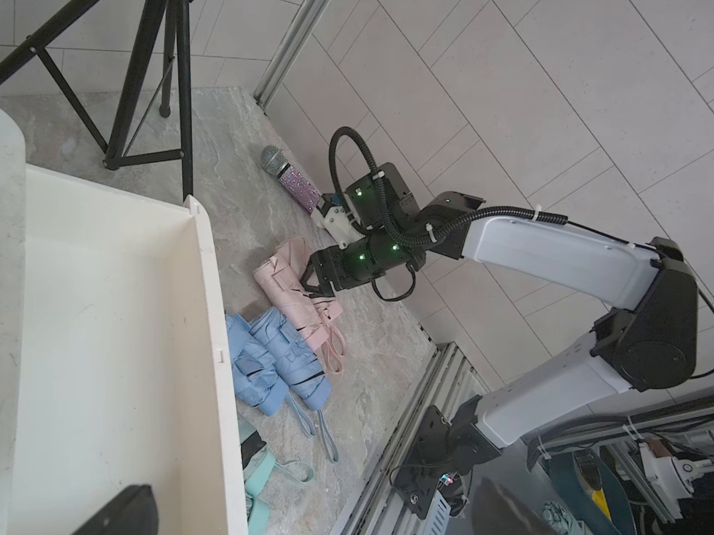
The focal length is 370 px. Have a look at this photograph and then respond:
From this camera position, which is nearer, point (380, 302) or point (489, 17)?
point (489, 17)

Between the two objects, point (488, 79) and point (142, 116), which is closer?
point (142, 116)

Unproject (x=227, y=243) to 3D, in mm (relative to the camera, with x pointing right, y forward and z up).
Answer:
(-215, 582, 35)

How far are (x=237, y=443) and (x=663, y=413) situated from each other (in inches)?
32.60

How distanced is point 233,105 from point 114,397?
68.0cm

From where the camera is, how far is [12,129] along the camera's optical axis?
0.649 feet

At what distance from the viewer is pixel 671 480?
1.220 meters

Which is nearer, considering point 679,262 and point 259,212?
point 679,262

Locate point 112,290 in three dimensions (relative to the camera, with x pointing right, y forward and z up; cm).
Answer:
(-19.7, 27.4, -1.8)

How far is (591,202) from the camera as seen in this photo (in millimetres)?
694

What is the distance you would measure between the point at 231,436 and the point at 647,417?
0.829m

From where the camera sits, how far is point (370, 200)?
20.82 inches

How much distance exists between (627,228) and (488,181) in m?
0.237

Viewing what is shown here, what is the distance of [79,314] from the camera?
0.249 metres

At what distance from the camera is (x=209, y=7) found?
0.603 meters

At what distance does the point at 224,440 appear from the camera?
225 mm

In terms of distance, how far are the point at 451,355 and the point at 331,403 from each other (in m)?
0.394

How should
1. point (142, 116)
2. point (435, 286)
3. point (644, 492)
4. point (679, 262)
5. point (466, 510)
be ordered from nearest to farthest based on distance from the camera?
point (679, 262) → point (142, 116) → point (466, 510) → point (435, 286) → point (644, 492)

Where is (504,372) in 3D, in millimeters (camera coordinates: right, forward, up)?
(333, 879, -231)

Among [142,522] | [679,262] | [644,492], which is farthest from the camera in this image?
[644,492]

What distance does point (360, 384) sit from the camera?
64.1 cm

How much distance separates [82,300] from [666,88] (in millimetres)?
789

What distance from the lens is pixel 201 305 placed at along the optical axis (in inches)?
10.55
